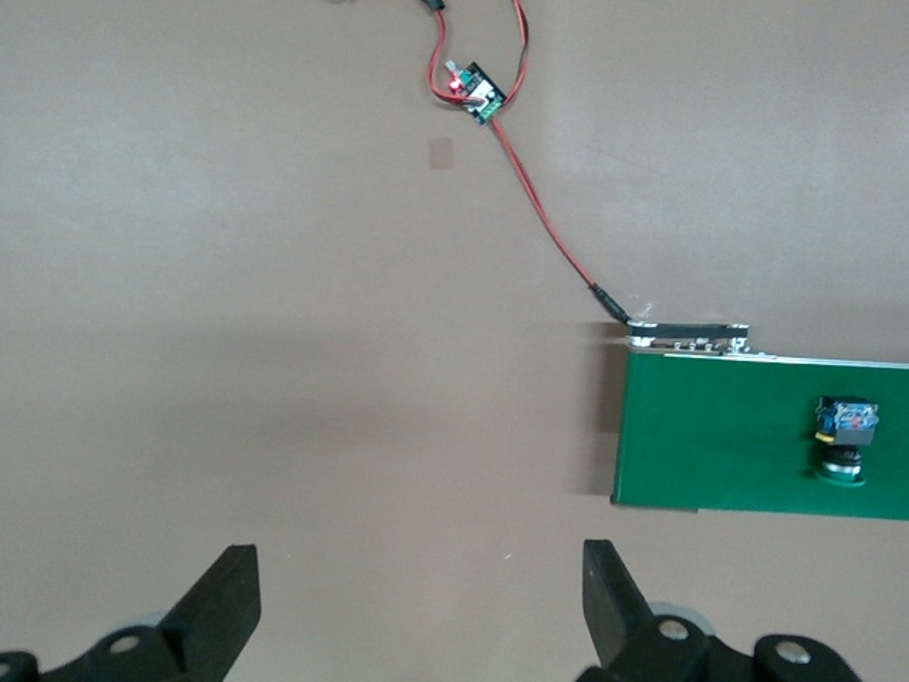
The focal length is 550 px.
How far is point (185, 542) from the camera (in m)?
0.630
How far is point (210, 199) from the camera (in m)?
0.562
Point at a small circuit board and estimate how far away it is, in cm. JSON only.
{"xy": [472, 84], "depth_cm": 52.7}
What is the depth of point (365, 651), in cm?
64.7
